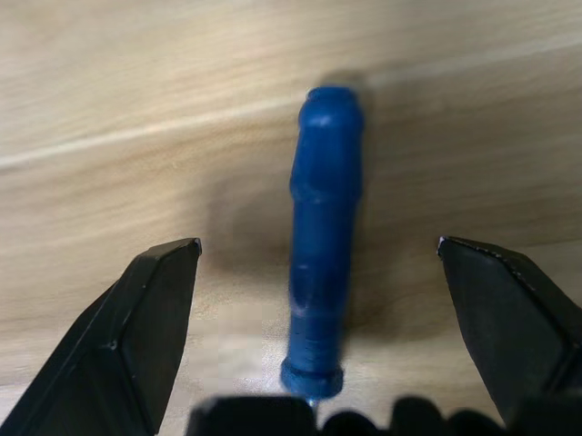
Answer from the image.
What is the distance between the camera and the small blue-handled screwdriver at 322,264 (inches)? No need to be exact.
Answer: ~4 in
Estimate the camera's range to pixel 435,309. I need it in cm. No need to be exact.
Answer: ~11 cm
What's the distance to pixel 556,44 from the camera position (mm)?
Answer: ~104 mm
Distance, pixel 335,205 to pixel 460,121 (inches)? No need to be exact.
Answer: ~2 in
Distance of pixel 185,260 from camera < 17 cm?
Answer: yep
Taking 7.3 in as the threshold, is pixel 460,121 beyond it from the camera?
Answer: nope
